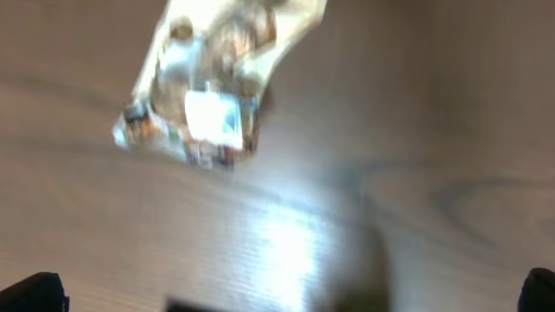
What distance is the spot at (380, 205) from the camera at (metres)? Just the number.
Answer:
0.400
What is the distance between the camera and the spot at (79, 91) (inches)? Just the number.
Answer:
16.0
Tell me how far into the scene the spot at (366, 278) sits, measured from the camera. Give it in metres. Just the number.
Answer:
0.414
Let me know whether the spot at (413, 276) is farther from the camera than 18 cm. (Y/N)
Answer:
Y
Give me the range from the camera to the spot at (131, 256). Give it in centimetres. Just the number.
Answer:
43.2
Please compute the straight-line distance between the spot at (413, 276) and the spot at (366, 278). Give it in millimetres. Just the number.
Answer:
44
